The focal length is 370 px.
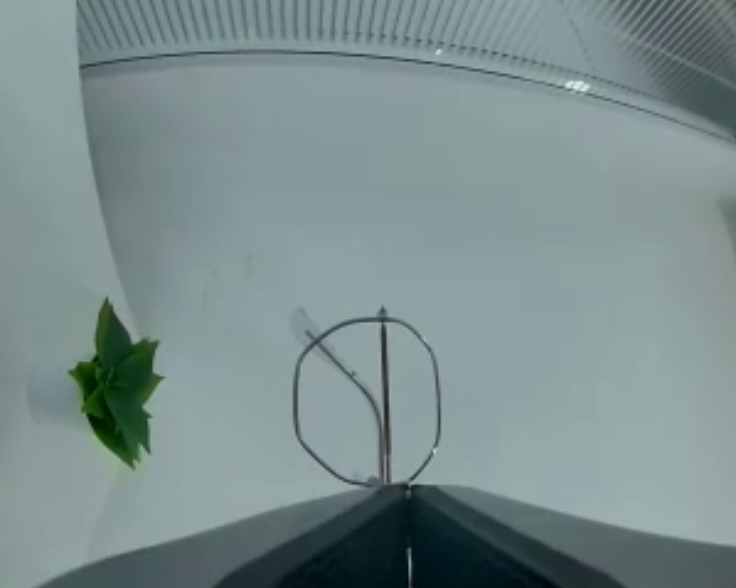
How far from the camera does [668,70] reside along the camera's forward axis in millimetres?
600

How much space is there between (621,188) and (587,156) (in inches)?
8.05

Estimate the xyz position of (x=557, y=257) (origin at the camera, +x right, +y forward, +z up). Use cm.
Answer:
(46.6, 84.1, 9.4)

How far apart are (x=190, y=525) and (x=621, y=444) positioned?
3.077 feet

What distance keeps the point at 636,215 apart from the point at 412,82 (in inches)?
31.23

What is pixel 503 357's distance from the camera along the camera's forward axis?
751 millimetres

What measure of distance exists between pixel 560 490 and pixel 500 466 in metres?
0.16

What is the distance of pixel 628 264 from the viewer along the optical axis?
88.3 cm

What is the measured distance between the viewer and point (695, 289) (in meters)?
0.92

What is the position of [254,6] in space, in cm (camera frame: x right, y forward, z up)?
(-20.3, 53.5, 48.0)

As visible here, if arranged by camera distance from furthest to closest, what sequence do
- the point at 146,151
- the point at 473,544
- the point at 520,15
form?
1. the point at 146,151
2. the point at 520,15
3. the point at 473,544

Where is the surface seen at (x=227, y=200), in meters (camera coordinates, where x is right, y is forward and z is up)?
(-0.289, 0.743, 0.190)

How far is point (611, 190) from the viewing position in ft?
3.04

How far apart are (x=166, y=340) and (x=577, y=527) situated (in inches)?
28.77

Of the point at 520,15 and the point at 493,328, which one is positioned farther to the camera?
the point at 493,328

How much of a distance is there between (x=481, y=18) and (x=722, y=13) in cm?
50.2

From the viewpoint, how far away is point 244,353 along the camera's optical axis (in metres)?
0.68

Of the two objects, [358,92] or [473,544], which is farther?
[358,92]

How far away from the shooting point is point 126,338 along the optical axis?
1.388 ft

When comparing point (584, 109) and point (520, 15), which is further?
point (584, 109)

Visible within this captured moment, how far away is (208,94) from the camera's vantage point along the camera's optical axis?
0.65 metres

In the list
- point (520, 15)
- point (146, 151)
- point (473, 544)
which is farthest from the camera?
point (146, 151)

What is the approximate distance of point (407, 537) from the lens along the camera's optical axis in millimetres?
94
